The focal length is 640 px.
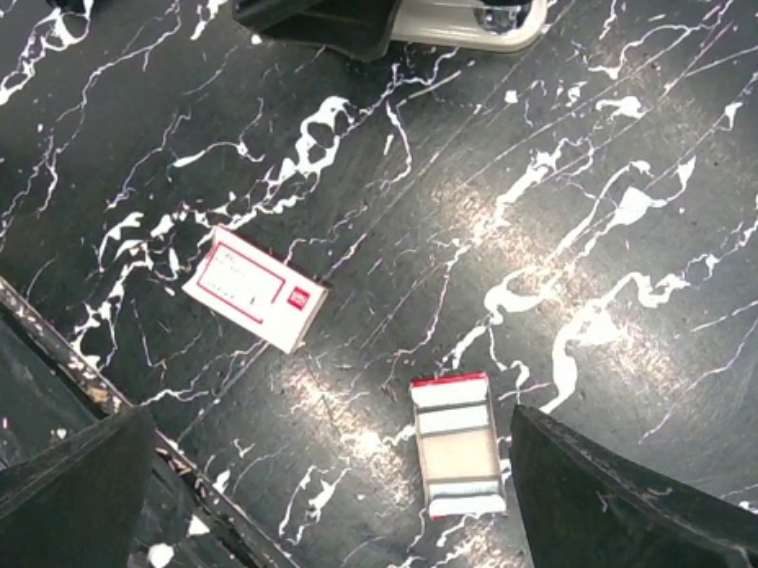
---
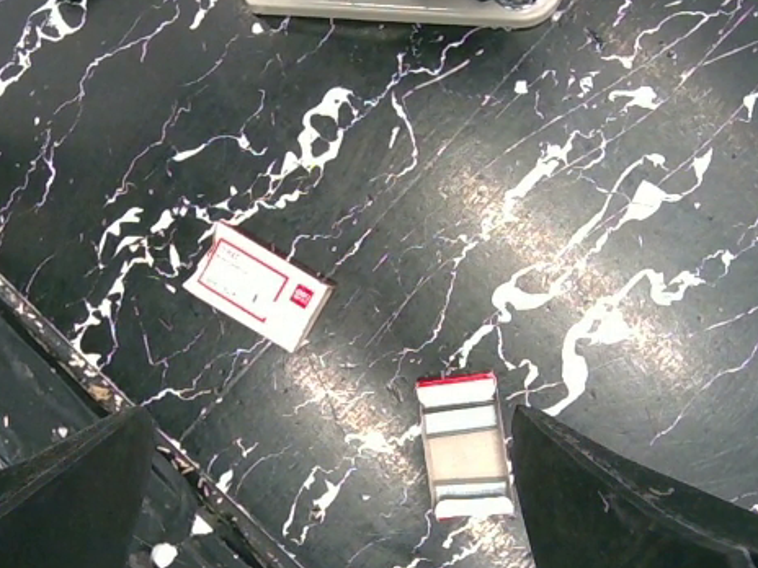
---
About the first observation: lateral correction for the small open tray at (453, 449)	Right
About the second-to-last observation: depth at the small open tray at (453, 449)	32.6 centimeters
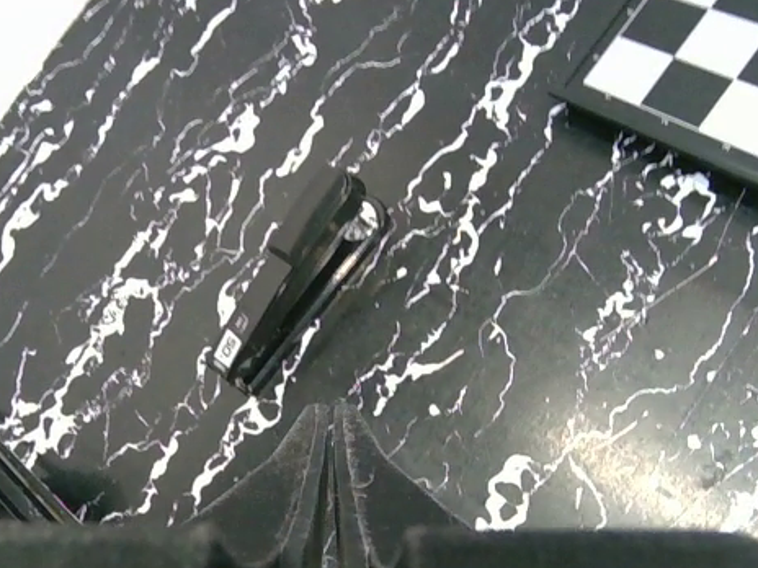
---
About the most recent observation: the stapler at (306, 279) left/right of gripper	Left
